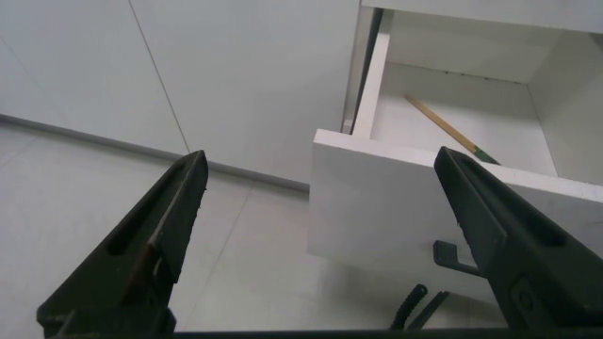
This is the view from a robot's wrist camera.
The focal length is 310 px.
Find the depth of the point at <155, 81>.
Answer:
655 mm.
Camera-to-point at <521, 159> range?
Answer:
482 mm.
For this image, determine the depth of the point at <18, 118>.
Answer:
932 mm.
